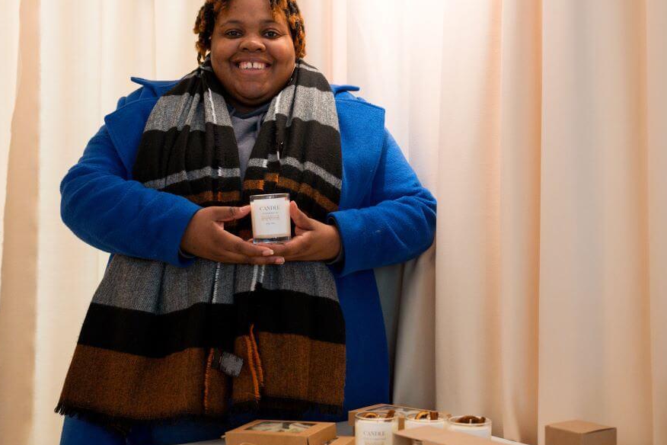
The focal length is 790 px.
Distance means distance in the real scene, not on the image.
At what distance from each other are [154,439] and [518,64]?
1.00 meters

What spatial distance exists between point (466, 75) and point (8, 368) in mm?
1376

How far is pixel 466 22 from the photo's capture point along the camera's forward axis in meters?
1.61

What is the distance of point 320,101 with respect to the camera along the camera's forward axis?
5.58ft

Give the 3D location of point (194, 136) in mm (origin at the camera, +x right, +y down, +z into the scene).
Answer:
(-288, -177, 1633)

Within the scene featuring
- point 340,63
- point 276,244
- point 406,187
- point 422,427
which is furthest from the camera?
point 340,63

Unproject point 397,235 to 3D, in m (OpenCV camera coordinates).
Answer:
(0.13, 0.03, 1.59)

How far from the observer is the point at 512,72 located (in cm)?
148

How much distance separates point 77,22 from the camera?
7.21ft

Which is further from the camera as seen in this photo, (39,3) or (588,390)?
(39,3)

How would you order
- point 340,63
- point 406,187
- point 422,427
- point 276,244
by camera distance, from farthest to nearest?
1. point 340,63
2. point 406,187
3. point 276,244
4. point 422,427

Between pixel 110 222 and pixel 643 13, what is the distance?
1013 mm

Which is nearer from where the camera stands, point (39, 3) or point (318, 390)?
point (318, 390)

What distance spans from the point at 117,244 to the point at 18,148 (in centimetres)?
75

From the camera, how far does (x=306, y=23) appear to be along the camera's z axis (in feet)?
6.89

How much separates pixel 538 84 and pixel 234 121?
0.65 meters

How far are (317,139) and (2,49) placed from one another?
106cm

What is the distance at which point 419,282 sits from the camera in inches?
68.1

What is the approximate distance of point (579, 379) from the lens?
1.34 metres

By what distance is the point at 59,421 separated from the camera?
2.12 meters

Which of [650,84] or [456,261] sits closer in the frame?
[650,84]

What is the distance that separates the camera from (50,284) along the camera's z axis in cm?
214

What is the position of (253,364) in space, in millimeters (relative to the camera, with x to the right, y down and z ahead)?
(-149, 266, 1469)
